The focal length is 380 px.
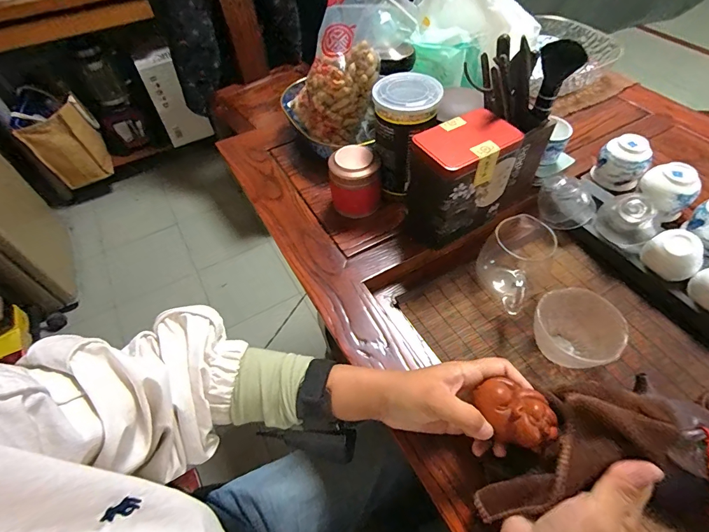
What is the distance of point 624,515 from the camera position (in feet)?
0.875

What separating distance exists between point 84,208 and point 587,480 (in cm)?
194.5

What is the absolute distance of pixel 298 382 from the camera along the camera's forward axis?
1.224ft

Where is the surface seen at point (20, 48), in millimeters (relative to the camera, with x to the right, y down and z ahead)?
(-1113, -727, 1277)

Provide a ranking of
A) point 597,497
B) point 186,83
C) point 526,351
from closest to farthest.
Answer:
point 597,497 < point 526,351 < point 186,83

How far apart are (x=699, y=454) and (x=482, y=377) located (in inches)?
7.76

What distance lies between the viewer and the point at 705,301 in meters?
0.455

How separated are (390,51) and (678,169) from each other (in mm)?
427

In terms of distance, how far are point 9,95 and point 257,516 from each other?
66.29 inches

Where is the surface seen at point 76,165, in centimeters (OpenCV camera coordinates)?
(-114.0, -41.0, 156.7)

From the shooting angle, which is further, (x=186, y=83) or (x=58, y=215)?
(x=58, y=215)

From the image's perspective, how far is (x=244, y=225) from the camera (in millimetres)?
1589

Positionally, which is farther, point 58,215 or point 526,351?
point 58,215

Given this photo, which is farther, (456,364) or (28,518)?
(456,364)

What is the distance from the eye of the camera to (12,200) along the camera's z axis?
1516 mm

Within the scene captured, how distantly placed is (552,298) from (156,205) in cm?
169.1

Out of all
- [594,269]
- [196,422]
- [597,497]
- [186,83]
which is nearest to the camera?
[597,497]

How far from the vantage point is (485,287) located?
52.1 centimetres

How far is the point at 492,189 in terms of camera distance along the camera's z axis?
489mm

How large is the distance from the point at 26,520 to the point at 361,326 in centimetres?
32.0

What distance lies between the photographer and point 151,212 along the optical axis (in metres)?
1.667

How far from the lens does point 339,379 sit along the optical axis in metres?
0.368

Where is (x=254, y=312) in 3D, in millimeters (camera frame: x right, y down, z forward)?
(-355, 167, 1366)
